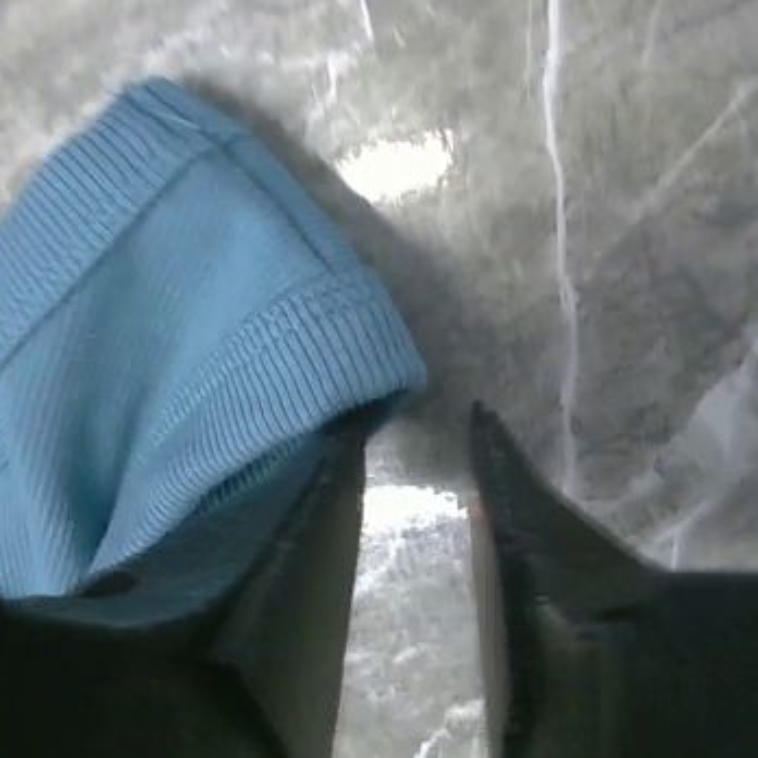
Fingertips to the blue ribbed cloth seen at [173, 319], what's the distance?

approximately 46mm

